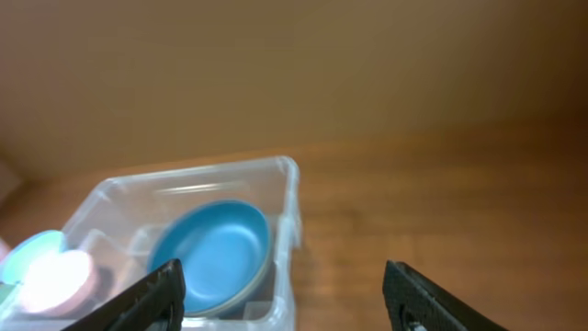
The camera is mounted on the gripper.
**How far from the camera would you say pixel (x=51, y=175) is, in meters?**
Approx. 0.901m.

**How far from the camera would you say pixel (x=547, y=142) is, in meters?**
Approx. 0.581m.

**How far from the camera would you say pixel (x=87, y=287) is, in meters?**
Approx. 0.525m.

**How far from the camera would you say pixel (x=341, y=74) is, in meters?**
Approx. 0.618m.

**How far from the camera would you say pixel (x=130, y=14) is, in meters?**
Approx. 0.569m.

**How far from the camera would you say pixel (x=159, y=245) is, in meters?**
Approx. 0.499m.

